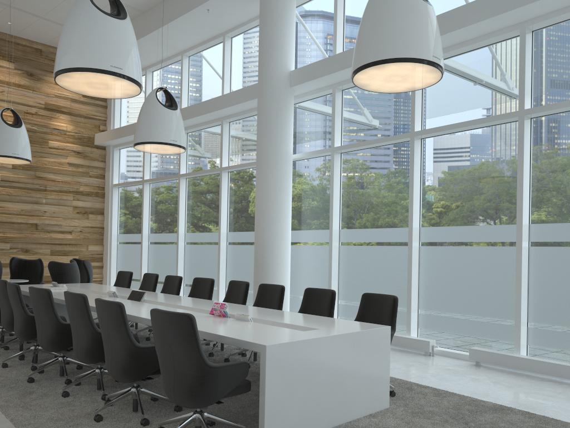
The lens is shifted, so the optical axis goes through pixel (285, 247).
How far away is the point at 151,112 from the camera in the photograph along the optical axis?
8048 millimetres

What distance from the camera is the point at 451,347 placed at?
6.92 metres

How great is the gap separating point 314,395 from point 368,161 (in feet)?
17.0

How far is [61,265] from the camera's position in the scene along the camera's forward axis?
9.21 meters

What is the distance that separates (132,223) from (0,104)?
4287mm

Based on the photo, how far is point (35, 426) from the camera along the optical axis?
3.77 metres

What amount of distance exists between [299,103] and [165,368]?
695 cm

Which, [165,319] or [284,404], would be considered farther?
[284,404]

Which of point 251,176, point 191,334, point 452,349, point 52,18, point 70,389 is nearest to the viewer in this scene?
point 191,334

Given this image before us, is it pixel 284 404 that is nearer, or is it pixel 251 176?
pixel 284 404

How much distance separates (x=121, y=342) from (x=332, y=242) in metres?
5.09

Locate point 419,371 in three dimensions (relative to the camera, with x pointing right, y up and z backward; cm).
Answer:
(160, -147, -588)

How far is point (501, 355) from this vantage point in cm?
599

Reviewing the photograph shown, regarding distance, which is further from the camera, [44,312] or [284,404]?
[44,312]

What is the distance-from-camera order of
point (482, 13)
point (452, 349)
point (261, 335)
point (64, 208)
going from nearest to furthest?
point (261, 335) → point (482, 13) → point (452, 349) → point (64, 208)

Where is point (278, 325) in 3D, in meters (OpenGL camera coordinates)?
(-0.06, -0.71, -4.52)

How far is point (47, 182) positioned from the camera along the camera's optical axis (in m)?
13.0

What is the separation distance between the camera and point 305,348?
12.0 feet

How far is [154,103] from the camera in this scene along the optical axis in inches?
319

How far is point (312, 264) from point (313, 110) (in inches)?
111

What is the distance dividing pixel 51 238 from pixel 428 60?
11.5 meters

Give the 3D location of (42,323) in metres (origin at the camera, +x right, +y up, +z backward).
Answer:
(-2.49, -0.77, -5.05)

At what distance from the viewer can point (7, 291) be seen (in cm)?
565
